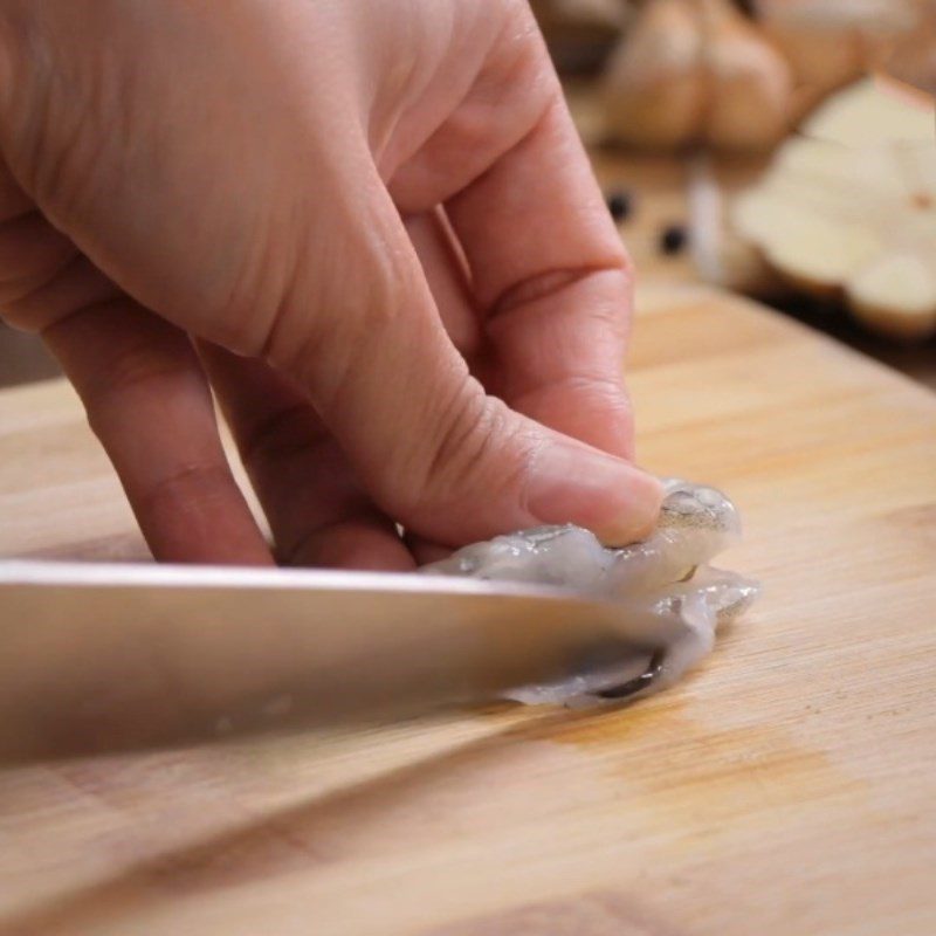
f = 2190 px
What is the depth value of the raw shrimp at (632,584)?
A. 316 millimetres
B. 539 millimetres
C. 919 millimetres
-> A
